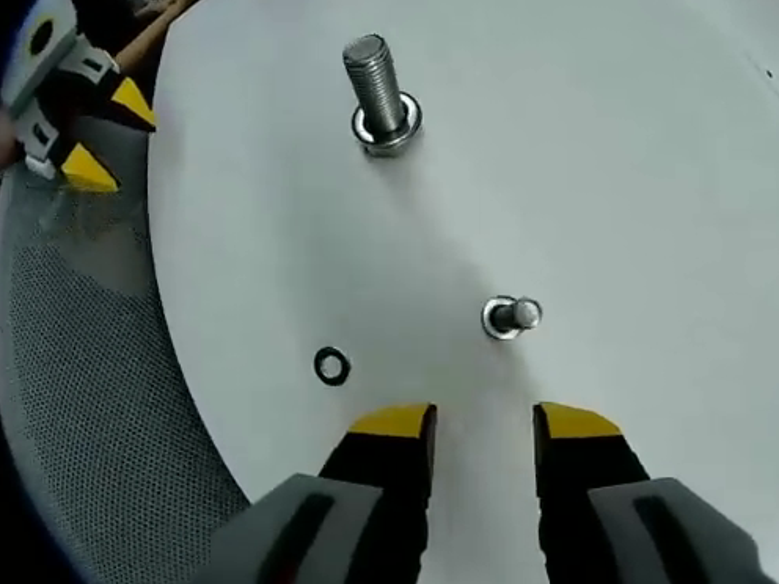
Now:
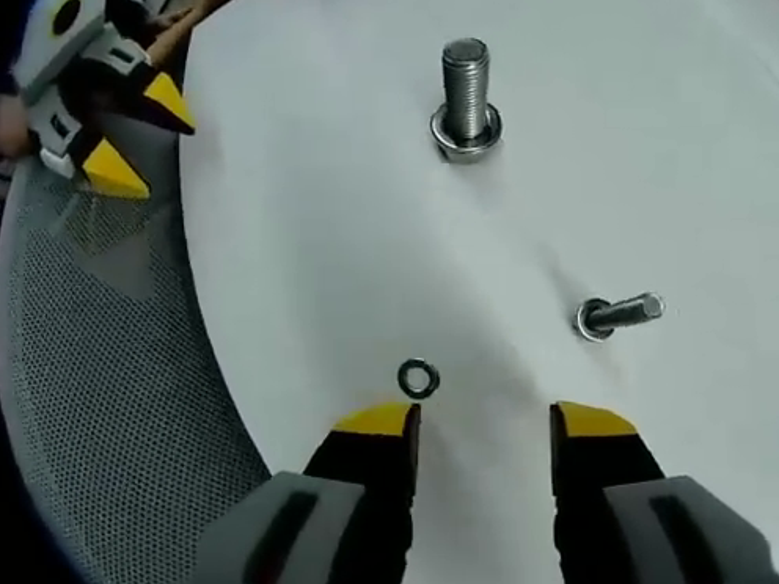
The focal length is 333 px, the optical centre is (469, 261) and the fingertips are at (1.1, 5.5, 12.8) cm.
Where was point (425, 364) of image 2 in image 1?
[338, 352]
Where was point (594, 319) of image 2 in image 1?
[498, 317]
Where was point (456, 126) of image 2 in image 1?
[374, 121]
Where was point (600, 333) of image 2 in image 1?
[504, 332]
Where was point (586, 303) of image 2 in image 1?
[493, 301]
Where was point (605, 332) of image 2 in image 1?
[505, 331]
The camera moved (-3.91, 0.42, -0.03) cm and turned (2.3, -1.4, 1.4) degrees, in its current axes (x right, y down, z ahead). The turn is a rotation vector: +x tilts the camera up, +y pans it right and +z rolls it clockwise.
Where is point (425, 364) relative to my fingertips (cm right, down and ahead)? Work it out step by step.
Match in image 1: (338, 352)
Lens distortion: too large to triangulate
Estimated depth ≈ 15.0 cm
Right of the camera ≈ -2.1 cm
Down from the camera ≈ 4.9 cm
From the fingertips = (right, down, depth) - fingertips = (-2.1, 4.9, 15.0) - (1.1, 5.5, 12.8) = (-3.2, -0.6, 2.2) cm
Would closing now pinch that exact spot? no
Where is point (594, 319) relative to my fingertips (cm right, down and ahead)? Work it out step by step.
Match in image 1: (498, 317)
Lens distortion: too large to triangulate
Estimated depth ≈ 13.8 cm
Right of the camera ≈ 5.5 cm
Down from the camera ≈ 2.6 cm
From the fingertips = (right, down, depth) - fingertips = (5.5, 2.6, 13.8) - (1.1, 5.5, 12.8) = (4.4, -2.9, 1.0) cm
Would closing now pinch that exact spot? no
